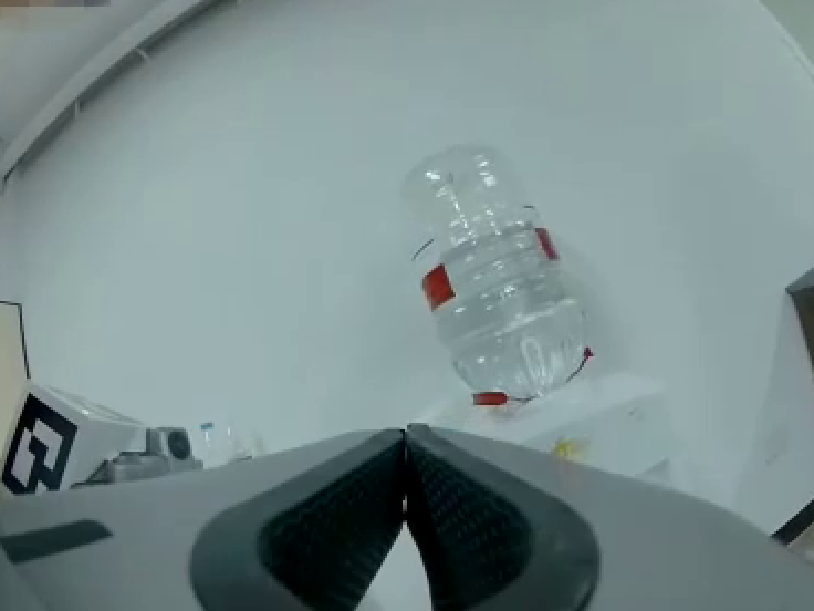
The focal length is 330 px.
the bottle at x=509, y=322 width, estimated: 8.9 in.
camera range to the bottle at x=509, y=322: 19.0 in.
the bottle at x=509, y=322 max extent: 16.8 in.
